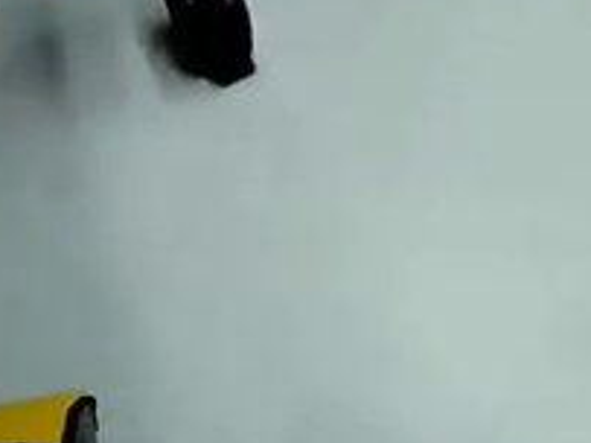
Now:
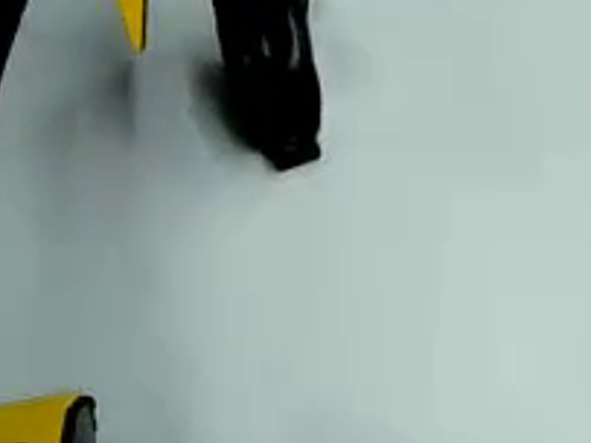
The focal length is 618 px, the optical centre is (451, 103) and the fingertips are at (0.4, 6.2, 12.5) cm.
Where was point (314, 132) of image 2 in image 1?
[248, 51]
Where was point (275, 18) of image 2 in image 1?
out of view
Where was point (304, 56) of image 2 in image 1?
out of view
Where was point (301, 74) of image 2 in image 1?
[234, 7]
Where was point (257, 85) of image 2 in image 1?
[198, 22]
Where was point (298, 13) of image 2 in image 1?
out of view
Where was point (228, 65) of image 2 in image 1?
[172, 14]
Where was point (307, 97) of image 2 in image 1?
[240, 25]
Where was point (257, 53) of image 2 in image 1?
out of view
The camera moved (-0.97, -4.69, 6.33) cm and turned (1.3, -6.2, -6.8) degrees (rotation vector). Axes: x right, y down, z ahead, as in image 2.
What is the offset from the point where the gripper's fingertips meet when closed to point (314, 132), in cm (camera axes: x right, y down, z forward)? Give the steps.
Same point in image 1: (248, 51)
Lens distortion: small
Corrected for the turn = (248, 51) rotated by (-1.3, 6.2, 6.8) degrees = (326, 47)
Parallax in y = 47 - 132 = -85 px
Pixels from centre = 47 - 103 = -56 px
Depth = (focal length * move down - pixels from centre * move ahead) / parallax = (618 * (-4.69) - (-56) * 6.33) / (-85) = (-2898.42 - (-354.48)) / (-85) = -2543.94 / (-85) = 29.9 cm
Right of the camera = (x - centre x) * depth / focal length = (314 - 451) * 29.9 / 618 = -6.6 cm
Down from the camera = (y - centre y) * depth / focal length = (132 - 103) * 29.9 / 618 = 1.4 cm
From the fingertips = (right, down, depth) - fingertips = (-6.6, 1.4, 29.9) - (0.4, 6.2, 12.5) = (-7.0, -4.8, 17.4) cm
If I closed now, would that point be between the fingertips? no
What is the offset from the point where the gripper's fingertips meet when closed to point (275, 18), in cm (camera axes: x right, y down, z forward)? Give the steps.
Same point in image 1: out of view, so can't triangulate
Estimated depth ≈ 29.3 cm
Right of the camera ≈ -8.7 cm
Down from the camera ≈ -4.2 cm
From the fingertips = (right, down, depth) - fingertips = (-8.7, -4.2, 29.3) - (0.4, 6.2, 12.5) = (-9.1, -10.4, 16.8) cm
If I closed now, would that point be between the fingertips? no
